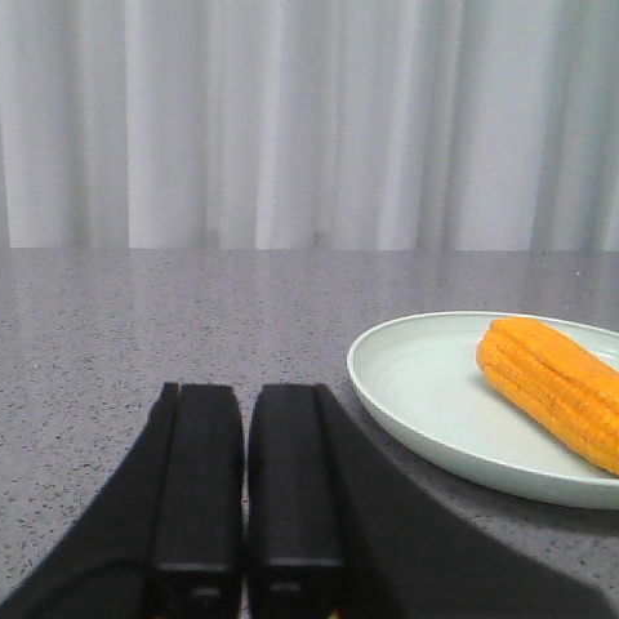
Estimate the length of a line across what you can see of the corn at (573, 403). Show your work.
Actual span: about 4.3 cm
Endpoints: (553, 435), (602, 361)
Span in the image = sqrt((602 - 553)^2 + (435 - 361)^2) = 89 px
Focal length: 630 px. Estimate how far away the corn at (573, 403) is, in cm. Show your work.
Distance from the camera = focal length * actual span / span in the image = 630 * 4.3 / 89 = 30.4 cm
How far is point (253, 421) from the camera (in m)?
0.107
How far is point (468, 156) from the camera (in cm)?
72.2
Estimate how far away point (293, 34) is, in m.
0.655
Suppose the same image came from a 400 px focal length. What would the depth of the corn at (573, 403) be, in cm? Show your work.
Distance from the camera = focal length * actual span / span in the image = 400 * 4.3 / 89 = 19.3 cm
